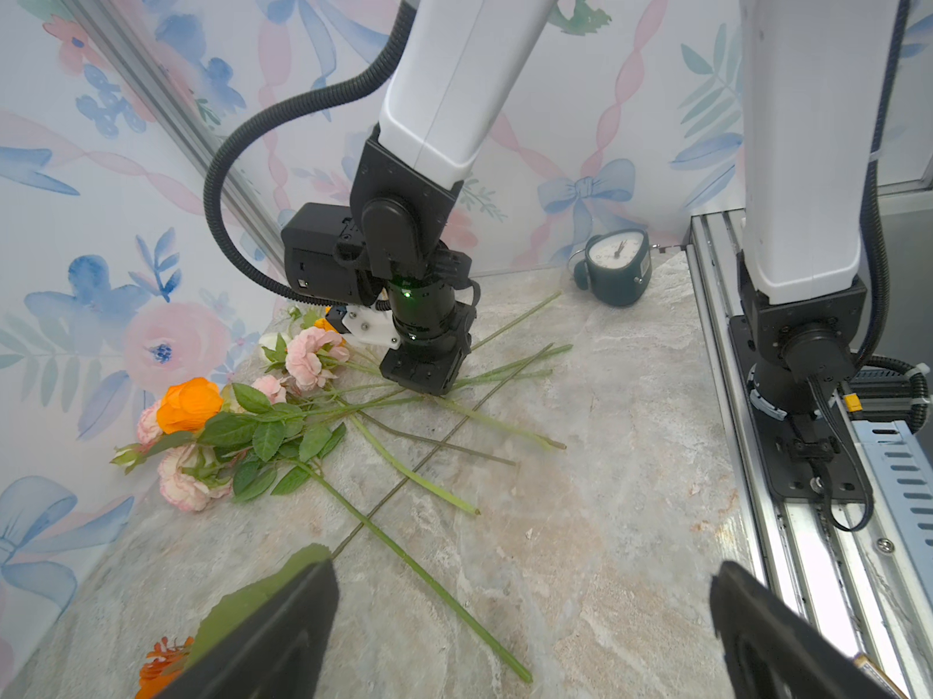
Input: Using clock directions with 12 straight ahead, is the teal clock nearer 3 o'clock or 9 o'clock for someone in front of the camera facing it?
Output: 9 o'clock.
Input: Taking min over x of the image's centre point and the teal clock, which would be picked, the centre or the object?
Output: The centre.
